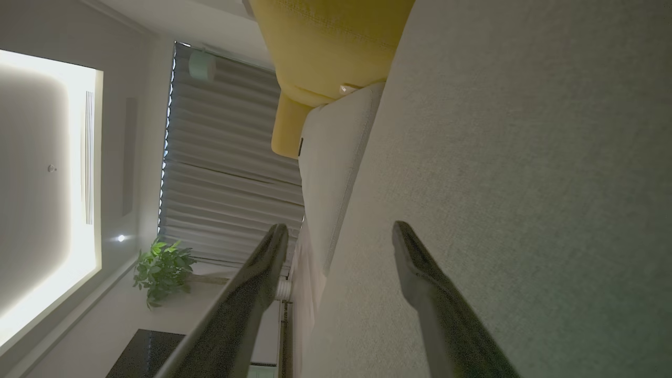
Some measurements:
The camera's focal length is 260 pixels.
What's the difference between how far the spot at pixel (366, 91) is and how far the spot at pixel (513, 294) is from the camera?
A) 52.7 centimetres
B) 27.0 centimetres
A) 52.7 centimetres
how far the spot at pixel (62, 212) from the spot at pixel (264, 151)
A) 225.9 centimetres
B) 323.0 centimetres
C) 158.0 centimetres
A) 225.9 centimetres
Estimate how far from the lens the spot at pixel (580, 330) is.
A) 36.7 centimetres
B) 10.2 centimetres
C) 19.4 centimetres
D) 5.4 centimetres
B) 10.2 centimetres
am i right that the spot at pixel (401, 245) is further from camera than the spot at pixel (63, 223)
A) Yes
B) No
B) No
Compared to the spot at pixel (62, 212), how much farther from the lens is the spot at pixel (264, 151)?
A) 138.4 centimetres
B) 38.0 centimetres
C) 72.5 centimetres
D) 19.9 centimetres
A) 138.4 centimetres
